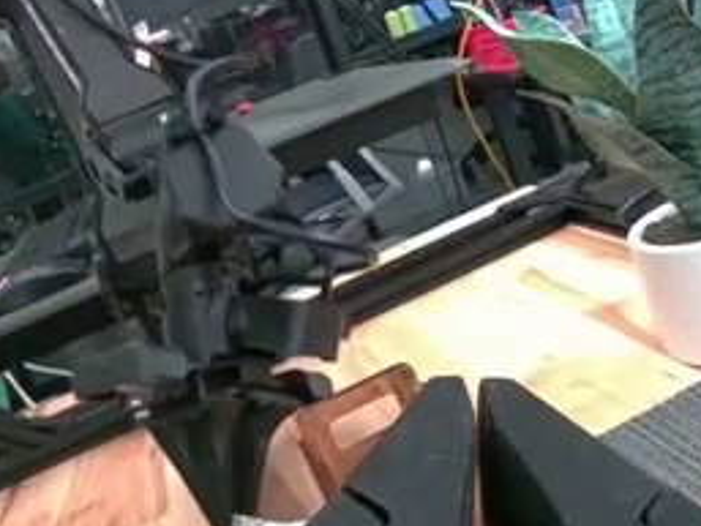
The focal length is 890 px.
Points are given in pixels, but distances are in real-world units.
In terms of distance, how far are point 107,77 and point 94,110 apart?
25 mm

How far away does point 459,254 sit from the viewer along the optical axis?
82.0 cm

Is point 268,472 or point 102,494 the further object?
point 102,494

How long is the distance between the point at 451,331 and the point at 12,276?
730 millimetres

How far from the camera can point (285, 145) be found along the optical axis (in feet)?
3.741

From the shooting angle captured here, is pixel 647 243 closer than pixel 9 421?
Yes

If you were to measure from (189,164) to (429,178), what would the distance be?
10.549ft

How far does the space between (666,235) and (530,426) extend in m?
0.454

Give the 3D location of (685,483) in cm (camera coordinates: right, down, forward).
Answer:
(15.5, 10.2, 39.9)

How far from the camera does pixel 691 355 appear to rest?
49.1cm

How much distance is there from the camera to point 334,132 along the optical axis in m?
1.174

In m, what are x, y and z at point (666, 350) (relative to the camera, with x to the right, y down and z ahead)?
(0.190, 0.052, 0.519)

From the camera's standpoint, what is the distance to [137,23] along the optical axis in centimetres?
149.0

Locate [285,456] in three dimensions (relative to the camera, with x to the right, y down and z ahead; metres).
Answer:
(-0.038, 0.115, 0.530)

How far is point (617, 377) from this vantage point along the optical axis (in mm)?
517

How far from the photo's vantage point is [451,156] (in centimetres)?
364.9

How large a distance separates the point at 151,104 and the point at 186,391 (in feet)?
0.612

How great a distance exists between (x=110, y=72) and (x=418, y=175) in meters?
3.119

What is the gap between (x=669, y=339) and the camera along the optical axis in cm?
50.5

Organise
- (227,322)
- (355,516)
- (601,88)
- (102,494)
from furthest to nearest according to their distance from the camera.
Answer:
(102,494) → (227,322) → (601,88) → (355,516)

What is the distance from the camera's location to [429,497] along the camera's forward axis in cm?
7.3

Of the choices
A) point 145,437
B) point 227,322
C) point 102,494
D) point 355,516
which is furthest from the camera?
point 145,437

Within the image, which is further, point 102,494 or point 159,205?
point 102,494
